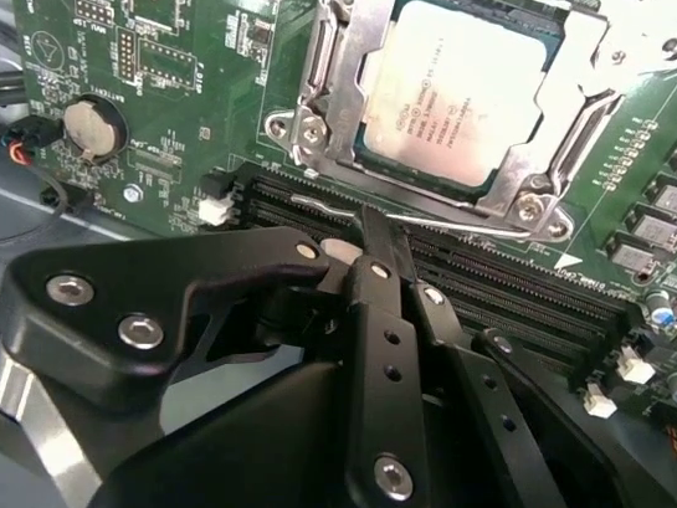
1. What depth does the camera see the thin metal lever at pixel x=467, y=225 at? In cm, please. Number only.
16.1
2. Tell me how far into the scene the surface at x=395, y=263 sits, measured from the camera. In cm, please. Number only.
13.0
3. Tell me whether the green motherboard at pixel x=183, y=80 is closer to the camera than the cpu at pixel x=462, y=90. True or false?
False.
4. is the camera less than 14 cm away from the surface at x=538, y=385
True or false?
True.
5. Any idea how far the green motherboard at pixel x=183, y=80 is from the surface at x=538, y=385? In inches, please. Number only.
5.5
